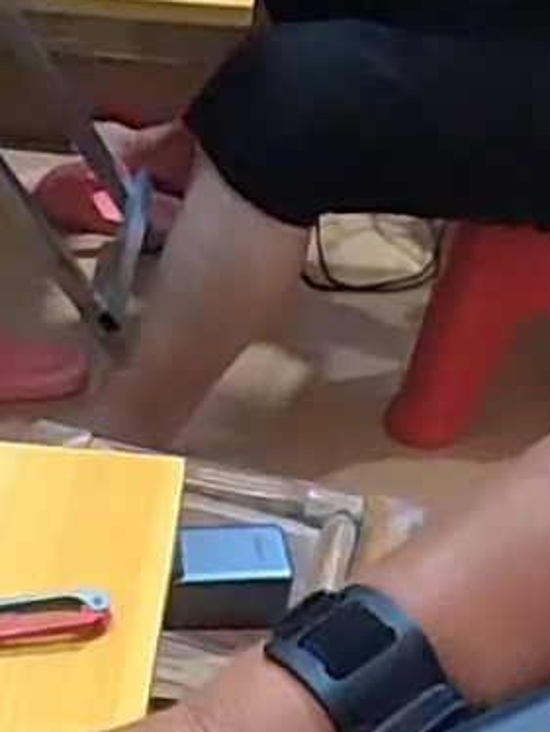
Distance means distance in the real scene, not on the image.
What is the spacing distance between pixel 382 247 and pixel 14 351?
492 mm

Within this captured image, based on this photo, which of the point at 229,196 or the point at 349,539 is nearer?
the point at 349,539

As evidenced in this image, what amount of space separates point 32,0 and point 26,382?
49.0 cm

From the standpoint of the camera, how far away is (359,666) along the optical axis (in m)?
0.31

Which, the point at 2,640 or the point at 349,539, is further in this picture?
the point at 349,539

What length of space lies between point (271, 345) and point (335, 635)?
103.5 cm

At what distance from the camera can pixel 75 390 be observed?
1.27m

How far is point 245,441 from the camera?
1235 millimetres

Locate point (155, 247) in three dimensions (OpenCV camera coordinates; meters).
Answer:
(-0.153, -0.147, 1.503)

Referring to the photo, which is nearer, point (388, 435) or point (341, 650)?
point (341, 650)

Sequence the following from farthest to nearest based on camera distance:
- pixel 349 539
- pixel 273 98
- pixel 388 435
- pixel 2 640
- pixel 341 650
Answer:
pixel 388 435 > pixel 273 98 > pixel 349 539 > pixel 2 640 > pixel 341 650

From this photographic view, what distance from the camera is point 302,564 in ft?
2.79

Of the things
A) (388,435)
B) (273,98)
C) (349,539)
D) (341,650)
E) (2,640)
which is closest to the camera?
(341,650)

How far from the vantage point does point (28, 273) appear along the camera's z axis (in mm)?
1402

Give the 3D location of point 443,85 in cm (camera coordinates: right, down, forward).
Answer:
(12.9, -21.6, 98.1)

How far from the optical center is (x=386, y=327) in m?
1.42

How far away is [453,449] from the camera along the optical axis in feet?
4.14

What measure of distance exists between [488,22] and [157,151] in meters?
0.61

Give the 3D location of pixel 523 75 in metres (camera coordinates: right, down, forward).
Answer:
(0.191, -0.221, 0.979)

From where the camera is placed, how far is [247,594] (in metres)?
0.76

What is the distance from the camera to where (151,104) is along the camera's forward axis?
1.60m

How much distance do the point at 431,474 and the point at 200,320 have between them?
0.31 m

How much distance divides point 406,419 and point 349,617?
93.5cm
